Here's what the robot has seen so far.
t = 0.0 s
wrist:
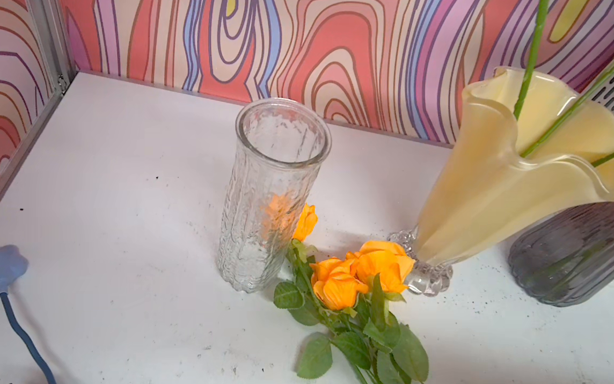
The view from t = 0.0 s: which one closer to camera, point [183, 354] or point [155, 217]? The closer one is point [183, 354].
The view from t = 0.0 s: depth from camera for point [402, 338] I'd say 410 millimetres.
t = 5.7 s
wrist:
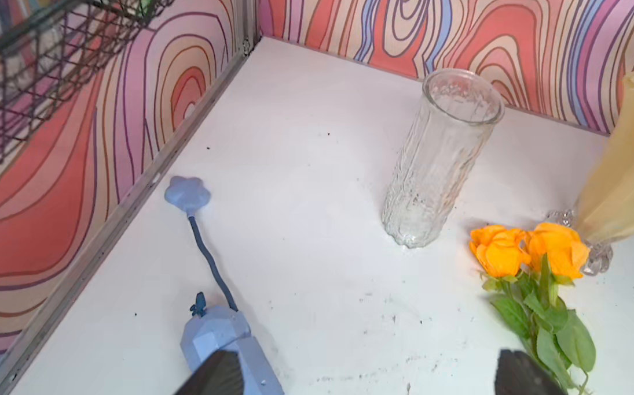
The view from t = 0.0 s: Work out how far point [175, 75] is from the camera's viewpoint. I'd say 611 millimetres.
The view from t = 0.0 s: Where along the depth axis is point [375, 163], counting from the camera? It's about 614 millimetres away.
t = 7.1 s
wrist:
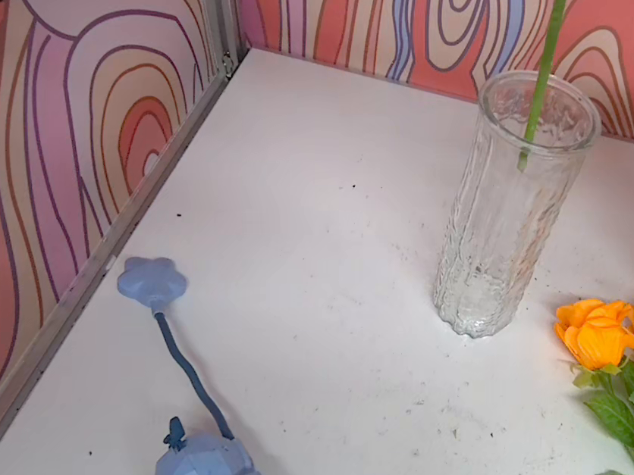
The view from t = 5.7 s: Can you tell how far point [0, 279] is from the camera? The camera is 391 millimetres from point [0, 279].
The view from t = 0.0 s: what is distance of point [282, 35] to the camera Depth: 587 millimetres.
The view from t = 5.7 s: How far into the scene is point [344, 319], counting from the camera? That's 413 millimetres.
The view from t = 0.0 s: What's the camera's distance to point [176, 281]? Close to 386 millimetres.
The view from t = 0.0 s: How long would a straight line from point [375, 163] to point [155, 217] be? 356 millimetres
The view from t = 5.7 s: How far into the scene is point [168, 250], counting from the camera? Its depth is about 447 millimetres.
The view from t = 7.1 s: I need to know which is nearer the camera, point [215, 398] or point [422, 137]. Point [215, 398], I think.
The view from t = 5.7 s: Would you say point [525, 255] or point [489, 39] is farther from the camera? That would be point [489, 39].
